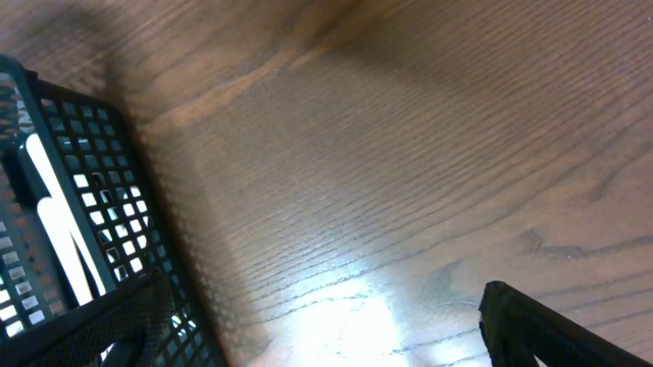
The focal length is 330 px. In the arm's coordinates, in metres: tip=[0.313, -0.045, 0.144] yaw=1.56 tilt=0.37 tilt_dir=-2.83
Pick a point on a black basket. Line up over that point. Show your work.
Black basket: pixel (76, 121)
Going straight down, the gripper lands at: (349, 212)
Gap right in the image: about -0.178 m
Gap up in the image: about 0.063 m
Image right, in the arm's axes = (cos(yaw), sin(yaw)) = (cos(1.56), sin(1.56)) = (0.011, 1.000)
Image up, in the arm's axes = (-sin(yaw), cos(yaw)) = (-1.000, 0.011)
Move = gap right * image right + gap up * image up = -0.178 * (0.011, 1.000) + 0.063 * (-1.000, 0.011) = (-0.065, -0.177) m
Target = tip + move = (0.313, -0.045) + (-0.065, -0.177) = (0.248, -0.222) m
Length of the move = sqrt((-0.065)^2 + (-0.177)^2) = 0.189 m
Lined up before moving (within 0.02 m)? 0.189 >= 0.02, so no
